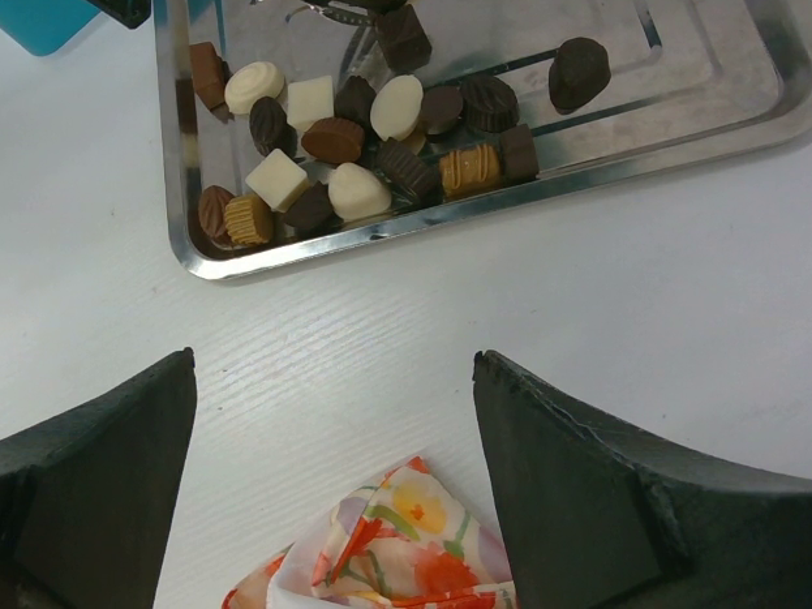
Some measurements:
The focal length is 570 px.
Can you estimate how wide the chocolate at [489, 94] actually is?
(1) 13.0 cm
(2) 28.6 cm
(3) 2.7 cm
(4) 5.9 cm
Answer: (3) 2.7 cm
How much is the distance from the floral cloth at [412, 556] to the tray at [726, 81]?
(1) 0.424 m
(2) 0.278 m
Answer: (2) 0.278 m
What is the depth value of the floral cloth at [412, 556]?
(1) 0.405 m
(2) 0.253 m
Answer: (2) 0.253 m
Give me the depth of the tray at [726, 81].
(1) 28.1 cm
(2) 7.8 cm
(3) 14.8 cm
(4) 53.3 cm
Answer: (1) 28.1 cm
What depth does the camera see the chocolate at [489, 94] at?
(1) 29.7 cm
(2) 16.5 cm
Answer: (1) 29.7 cm
